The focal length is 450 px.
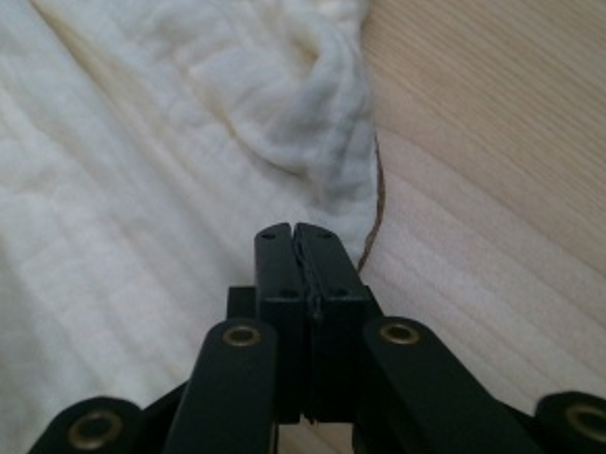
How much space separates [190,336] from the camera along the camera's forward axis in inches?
3.43

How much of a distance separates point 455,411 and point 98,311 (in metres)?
0.067

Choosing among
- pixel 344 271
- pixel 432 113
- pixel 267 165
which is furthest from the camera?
pixel 432 113

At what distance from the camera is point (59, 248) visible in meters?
0.109

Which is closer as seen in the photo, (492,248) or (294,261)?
(294,261)

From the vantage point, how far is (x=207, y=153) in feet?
0.340

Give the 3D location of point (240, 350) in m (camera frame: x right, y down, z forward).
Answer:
(-0.009, 0.018, 0.065)

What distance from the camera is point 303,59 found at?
118 mm

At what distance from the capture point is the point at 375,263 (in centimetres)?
11.8

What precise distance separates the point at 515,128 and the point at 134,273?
0.365 feet

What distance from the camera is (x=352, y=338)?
0.242 feet

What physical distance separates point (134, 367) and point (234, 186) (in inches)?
1.70

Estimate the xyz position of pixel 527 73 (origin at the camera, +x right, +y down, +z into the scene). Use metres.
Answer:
(0.066, -0.045, 0.142)

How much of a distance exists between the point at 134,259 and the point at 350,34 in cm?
8.4

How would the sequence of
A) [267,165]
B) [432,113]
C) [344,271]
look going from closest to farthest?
[344,271]
[267,165]
[432,113]

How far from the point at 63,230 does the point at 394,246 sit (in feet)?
0.282

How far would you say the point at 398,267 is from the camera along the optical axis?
0.119m

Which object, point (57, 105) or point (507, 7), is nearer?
point (57, 105)

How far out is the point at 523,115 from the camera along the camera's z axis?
0.137 m

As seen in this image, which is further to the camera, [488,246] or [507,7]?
[507,7]

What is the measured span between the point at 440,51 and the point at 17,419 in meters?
0.144

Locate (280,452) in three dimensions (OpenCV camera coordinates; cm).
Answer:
(-0.5, 5.1, 10.1)

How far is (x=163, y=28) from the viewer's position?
0.386ft
